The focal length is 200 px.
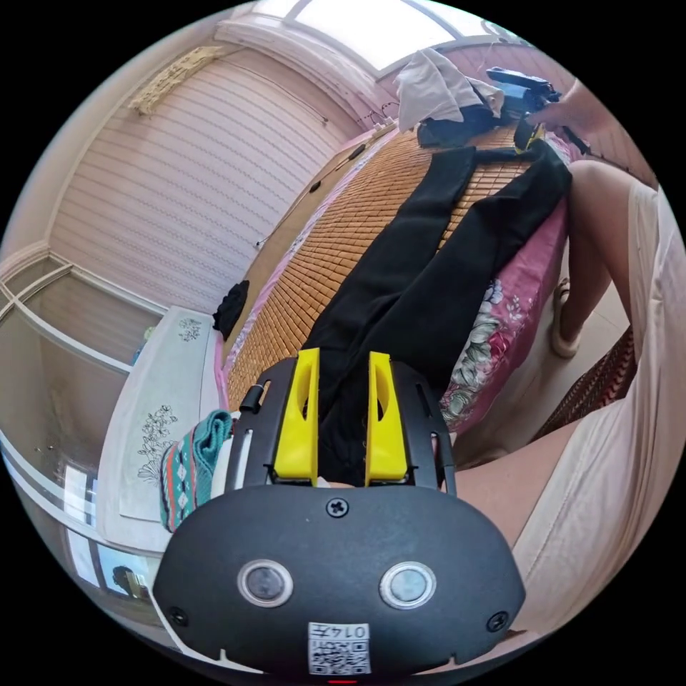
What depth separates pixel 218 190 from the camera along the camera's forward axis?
1535 millimetres

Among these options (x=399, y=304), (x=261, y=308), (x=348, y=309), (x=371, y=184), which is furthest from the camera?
(x=261, y=308)

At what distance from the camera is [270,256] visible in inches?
61.15

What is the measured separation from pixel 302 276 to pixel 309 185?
1757 mm

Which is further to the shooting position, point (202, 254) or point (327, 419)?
point (202, 254)

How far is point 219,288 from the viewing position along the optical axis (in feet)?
6.98

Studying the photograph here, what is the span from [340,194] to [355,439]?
1.27 metres

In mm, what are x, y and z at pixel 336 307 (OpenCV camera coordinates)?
(-31, -124, 574)

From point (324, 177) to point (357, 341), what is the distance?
1948 mm

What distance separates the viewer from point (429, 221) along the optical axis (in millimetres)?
437

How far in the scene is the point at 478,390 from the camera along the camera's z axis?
1.039 ft

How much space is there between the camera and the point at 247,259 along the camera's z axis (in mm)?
2129

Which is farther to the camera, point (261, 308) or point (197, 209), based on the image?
point (197, 209)

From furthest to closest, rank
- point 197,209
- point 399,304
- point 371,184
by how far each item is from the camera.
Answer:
point 197,209
point 371,184
point 399,304

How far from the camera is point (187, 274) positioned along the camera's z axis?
73.01 inches

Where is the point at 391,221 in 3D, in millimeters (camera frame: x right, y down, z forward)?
(141, -408, 548)

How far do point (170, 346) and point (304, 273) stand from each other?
1.53 meters

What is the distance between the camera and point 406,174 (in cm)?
61.6

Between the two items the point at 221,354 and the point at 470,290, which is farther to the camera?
the point at 221,354

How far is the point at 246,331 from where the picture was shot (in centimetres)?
124.7

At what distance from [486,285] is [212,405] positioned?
1.52 metres

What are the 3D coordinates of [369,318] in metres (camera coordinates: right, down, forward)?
(0.051, -0.073, 0.448)

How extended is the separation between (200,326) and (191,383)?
3.005 feet
